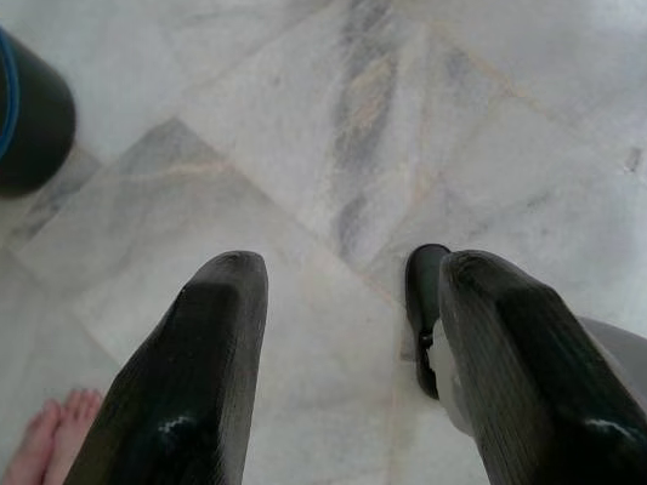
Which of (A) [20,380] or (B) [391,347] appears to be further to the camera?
(A) [20,380]

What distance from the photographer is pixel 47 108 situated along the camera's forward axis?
26.24 inches

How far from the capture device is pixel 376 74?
2.242 feet

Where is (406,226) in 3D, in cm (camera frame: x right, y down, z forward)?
(11.0, -2.2, 66.9)

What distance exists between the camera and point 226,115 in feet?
2.350

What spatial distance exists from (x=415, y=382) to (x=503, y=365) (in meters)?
0.619

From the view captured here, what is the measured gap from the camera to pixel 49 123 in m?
0.676

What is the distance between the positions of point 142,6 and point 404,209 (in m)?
0.504

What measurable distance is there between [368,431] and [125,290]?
0.403m

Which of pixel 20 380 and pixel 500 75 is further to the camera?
pixel 20 380

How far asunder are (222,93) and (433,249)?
14.70 inches

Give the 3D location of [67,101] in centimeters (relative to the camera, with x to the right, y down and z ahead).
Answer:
(-37.5, -20.7, 71.7)

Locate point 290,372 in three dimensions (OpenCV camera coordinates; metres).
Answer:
(-0.045, 0.179, 0.686)

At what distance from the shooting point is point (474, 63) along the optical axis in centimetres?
66.5

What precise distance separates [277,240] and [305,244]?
0.040m

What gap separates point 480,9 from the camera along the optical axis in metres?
0.668

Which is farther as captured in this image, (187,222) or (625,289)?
(187,222)

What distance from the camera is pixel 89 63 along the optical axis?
0.759 metres

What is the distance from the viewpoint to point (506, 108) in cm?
65.7

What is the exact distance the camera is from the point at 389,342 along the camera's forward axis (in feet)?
2.185

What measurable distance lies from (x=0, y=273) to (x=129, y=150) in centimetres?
30.3
